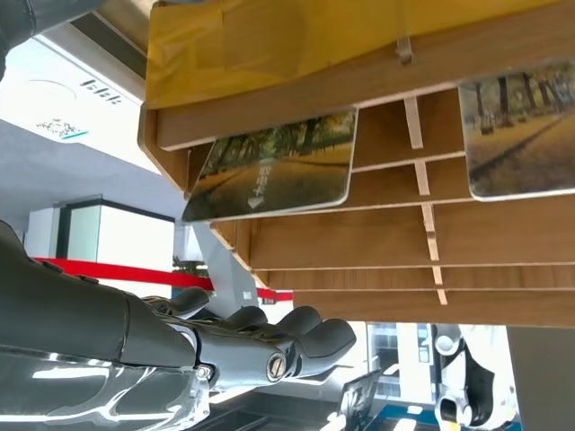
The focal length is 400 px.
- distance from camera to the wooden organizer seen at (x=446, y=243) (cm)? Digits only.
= 19.8
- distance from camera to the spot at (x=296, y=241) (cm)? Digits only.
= 22.6
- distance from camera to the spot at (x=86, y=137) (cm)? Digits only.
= 23.4
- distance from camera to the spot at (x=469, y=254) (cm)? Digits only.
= 19.4
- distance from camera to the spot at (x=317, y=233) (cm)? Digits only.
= 22.3
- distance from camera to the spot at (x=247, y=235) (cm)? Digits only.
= 23.4
